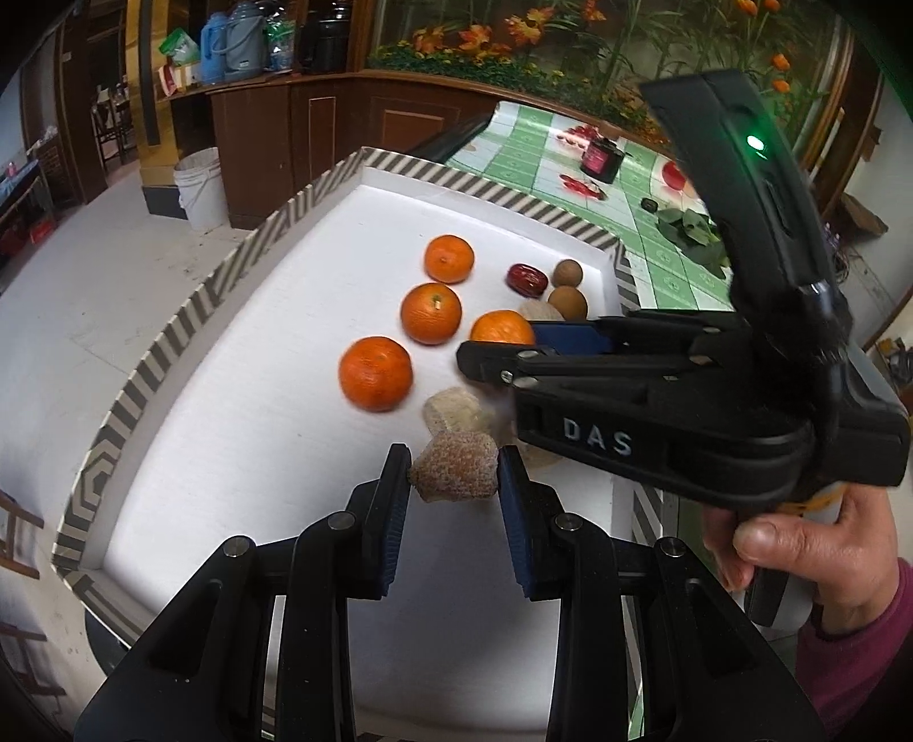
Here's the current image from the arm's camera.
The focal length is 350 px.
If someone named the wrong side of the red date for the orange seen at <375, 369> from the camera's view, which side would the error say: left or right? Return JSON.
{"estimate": "right"}
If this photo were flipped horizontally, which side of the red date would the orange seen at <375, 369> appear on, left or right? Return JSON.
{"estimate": "right"}
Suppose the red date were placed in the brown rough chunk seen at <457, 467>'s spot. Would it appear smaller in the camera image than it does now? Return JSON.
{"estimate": "no"}
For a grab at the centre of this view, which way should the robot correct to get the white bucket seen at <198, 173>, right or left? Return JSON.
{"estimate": "left"}
